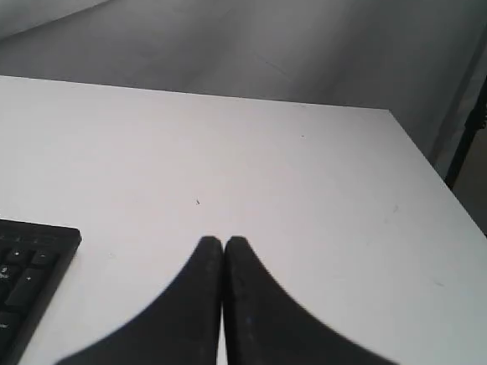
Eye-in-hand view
sideways offset the keyboard located at column 9, row 264 vs gripper
Give it in millimetres. Digits only. Positive means right. -154
If the hand keeps moving straight where it points, how far until the fingertips are level with the keyboard located at column 9, row 264? Give it in millimetres. Digits only. 167
